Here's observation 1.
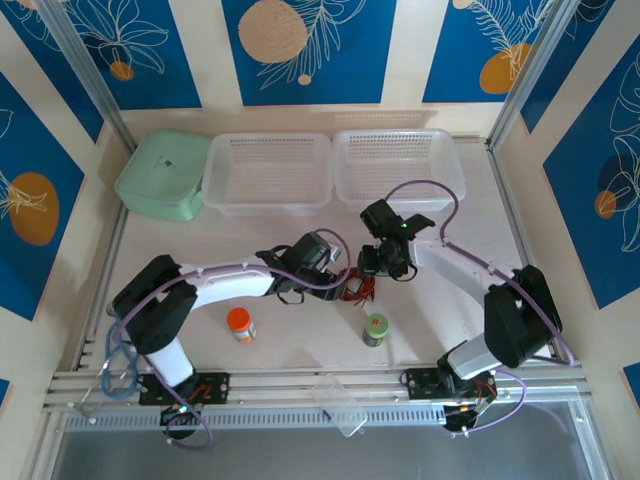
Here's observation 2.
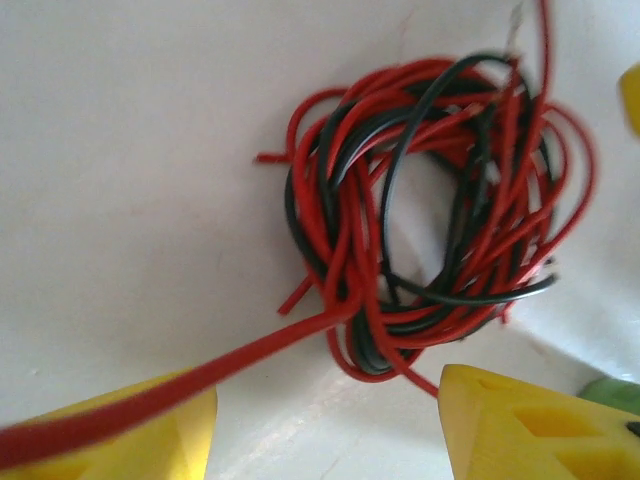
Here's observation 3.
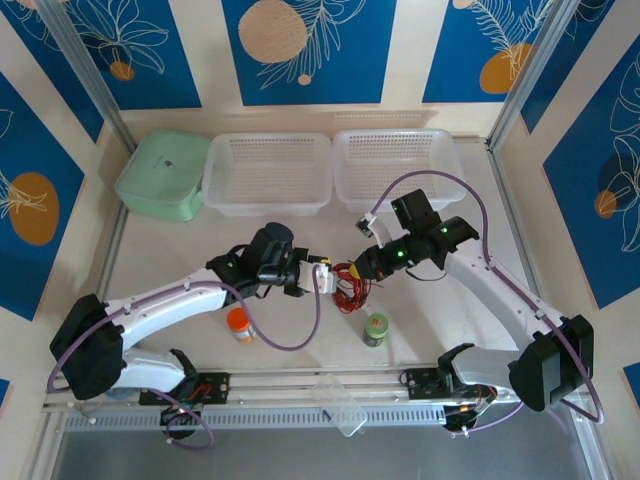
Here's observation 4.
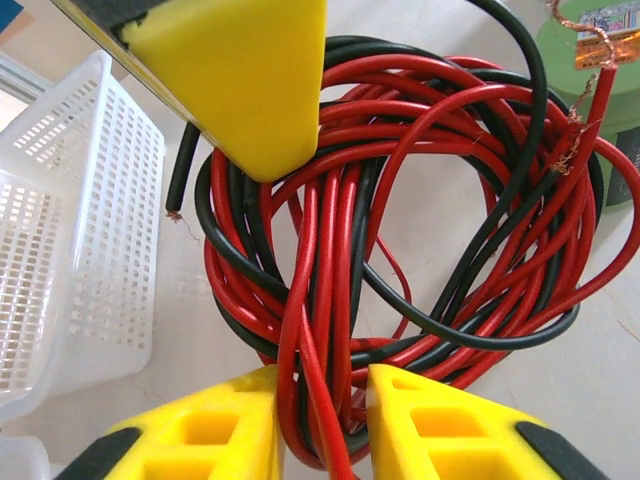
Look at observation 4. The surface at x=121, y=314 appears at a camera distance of 325 millimetres.
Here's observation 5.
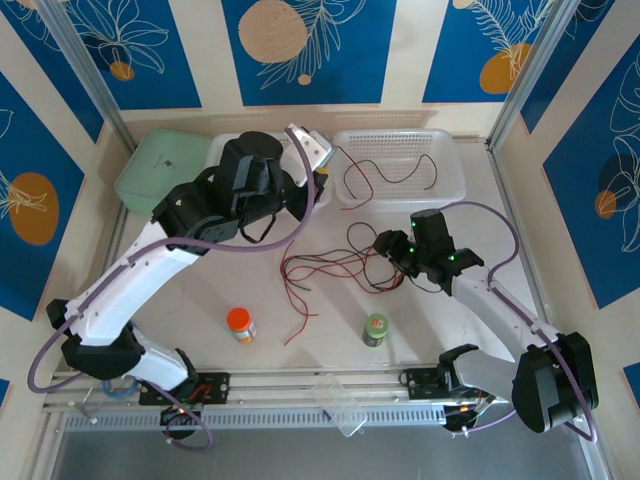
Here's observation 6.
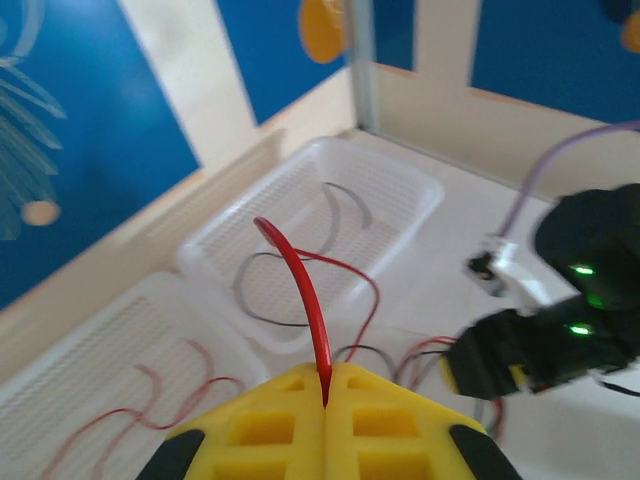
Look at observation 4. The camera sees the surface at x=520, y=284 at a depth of 113 millimetres.
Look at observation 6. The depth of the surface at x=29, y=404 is 500 millimetres.
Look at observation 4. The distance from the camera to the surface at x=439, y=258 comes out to 252 millimetres.
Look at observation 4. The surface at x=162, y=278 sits 392 millimetres from the camera.
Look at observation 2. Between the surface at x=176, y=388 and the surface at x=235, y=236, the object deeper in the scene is the surface at x=235, y=236.
